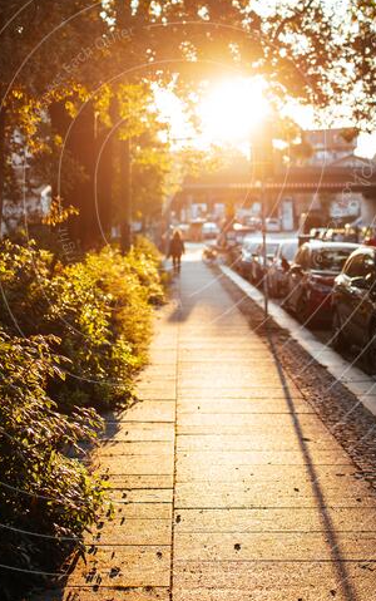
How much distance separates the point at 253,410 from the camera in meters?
9.98

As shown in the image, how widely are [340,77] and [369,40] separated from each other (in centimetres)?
110

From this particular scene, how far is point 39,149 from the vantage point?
54.3 ft

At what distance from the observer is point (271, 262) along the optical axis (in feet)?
94.1

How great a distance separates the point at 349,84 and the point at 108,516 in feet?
51.8

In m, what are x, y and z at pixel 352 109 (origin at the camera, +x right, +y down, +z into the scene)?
(3.71, -4.28, 19.94)

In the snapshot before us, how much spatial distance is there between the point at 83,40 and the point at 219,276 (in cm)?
2750

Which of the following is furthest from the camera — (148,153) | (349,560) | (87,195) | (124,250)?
(148,153)

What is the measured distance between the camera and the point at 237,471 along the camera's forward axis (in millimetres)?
7319

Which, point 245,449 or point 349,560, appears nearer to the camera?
point 349,560

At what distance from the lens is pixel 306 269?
21383mm

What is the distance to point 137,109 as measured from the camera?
24.4 m

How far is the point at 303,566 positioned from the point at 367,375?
7.51 metres

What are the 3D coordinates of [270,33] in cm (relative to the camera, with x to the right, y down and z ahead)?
(180, -582, 1917)

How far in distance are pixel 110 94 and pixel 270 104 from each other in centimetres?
479

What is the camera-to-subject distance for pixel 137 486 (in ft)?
22.7

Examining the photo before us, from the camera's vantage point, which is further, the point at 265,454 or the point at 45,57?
the point at 45,57

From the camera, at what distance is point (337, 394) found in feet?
36.7

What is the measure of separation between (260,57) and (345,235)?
36446mm

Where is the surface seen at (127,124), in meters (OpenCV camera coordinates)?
(-1.72, -4.96, 25.05)

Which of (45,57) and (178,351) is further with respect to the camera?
(178,351)

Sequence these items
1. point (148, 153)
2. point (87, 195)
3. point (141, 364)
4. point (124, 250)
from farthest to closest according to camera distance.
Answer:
point (148, 153), point (124, 250), point (87, 195), point (141, 364)

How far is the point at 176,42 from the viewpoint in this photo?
60.0 feet
